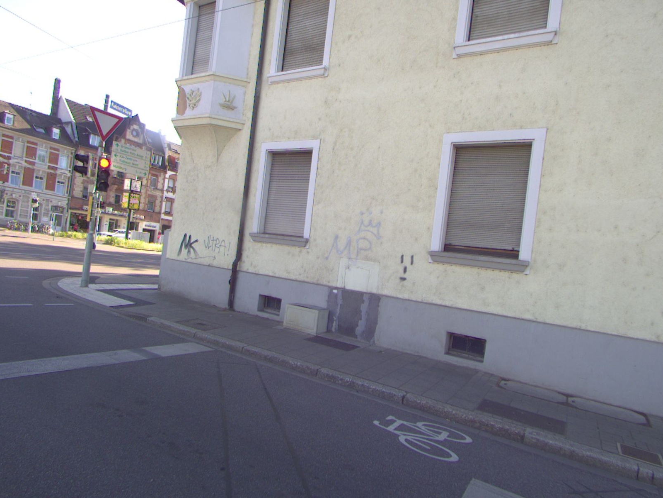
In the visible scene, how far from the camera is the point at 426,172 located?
6978 mm

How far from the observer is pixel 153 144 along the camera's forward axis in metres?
67.5

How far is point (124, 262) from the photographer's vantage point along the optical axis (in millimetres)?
19946

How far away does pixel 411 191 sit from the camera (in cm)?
709

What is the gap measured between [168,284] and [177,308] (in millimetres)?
1821

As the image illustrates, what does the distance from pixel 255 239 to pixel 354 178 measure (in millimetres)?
2571

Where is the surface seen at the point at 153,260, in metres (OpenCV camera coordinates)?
(-10.42, 0.68, 24.00)

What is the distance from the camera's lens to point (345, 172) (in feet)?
25.6

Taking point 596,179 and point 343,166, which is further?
point 343,166

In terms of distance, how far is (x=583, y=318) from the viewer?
18.5 ft

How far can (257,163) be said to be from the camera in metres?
8.99

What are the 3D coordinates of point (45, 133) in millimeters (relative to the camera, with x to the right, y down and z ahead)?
(-36665, -14235, 52841)

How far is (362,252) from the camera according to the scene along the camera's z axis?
7.51m

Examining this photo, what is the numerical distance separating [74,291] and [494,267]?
9.07m

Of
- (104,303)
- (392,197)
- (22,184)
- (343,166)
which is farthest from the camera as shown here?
(22,184)

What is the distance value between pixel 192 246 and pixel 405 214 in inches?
214

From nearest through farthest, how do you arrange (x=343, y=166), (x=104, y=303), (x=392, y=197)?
(x=392, y=197)
(x=343, y=166)
(x=104, y=303)

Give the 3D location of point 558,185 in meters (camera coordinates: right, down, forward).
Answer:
(3.30, -0.89, 5.97)

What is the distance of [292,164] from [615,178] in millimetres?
5683

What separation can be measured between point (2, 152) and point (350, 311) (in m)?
57.7

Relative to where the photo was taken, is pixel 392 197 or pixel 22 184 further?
pixel 22 184

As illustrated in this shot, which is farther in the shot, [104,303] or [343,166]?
[104,303]

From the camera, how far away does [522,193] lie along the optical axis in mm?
6288
